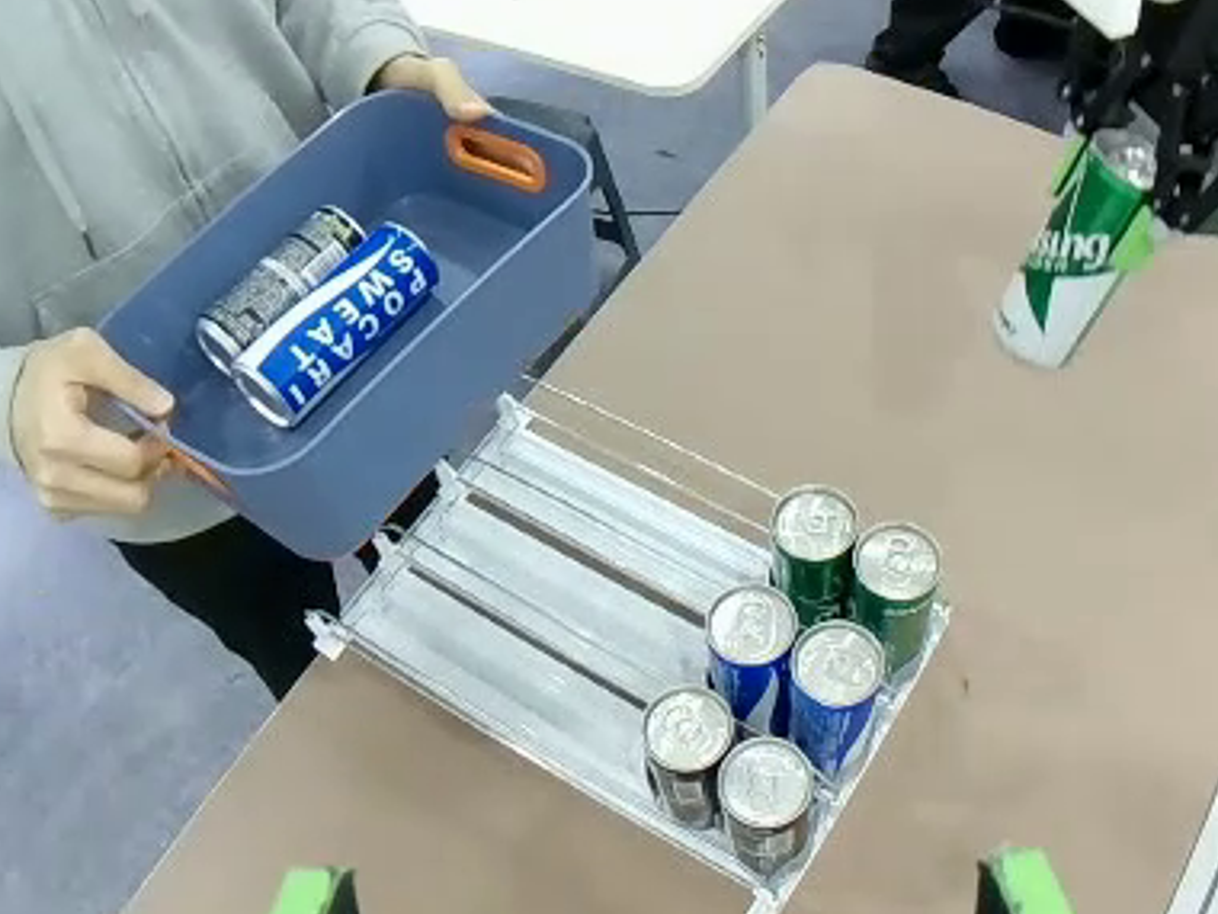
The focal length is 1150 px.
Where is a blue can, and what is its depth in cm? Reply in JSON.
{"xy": [386, 280], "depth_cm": 67.7}
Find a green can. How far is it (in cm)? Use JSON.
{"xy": [899, 562], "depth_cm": 65.2}
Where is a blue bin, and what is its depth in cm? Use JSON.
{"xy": [492, 194], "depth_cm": 74.9}
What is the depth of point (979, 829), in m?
0.708
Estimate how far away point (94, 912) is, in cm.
159.4
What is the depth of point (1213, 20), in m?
0.432
